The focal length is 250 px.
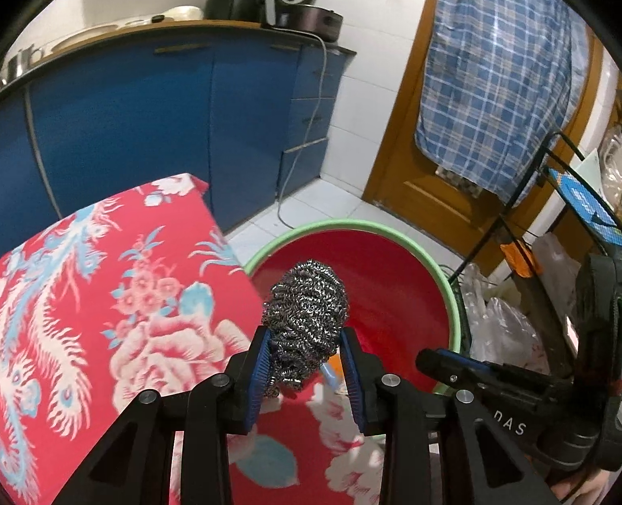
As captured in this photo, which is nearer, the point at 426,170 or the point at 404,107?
the point at 404,107

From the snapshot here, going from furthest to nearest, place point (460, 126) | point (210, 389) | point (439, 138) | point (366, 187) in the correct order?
point (366, 187) > point (439, 138) > point (460, 126) > point (210, 389)

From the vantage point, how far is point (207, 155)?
661 mm

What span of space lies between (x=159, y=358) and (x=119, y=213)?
0.619ft

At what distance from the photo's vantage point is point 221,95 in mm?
564

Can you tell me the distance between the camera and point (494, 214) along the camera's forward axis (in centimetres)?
98.2

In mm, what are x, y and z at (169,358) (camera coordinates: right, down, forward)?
(-97, 71, 138)

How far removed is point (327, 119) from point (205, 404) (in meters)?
1.32

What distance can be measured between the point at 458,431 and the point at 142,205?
32.2 centimetres

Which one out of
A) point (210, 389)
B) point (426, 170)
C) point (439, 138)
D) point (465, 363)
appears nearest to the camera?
point (210, 389)

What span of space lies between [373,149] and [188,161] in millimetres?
916

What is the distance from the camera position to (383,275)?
0.34m

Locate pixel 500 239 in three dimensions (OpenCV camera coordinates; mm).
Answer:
(443, -39, 457)

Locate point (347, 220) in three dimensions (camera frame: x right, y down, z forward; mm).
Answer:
(45, -39, 301)

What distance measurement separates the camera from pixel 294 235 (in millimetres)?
288

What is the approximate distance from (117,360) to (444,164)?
1.25 m

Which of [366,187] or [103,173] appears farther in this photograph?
[366,187]

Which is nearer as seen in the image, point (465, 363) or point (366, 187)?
point (465, 363)

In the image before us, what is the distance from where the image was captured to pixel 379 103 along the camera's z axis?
3.325 feet

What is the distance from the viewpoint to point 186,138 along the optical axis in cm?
55.6

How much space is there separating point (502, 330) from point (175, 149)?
879mm

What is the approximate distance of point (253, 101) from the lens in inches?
26.77

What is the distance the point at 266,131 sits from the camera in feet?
2.70
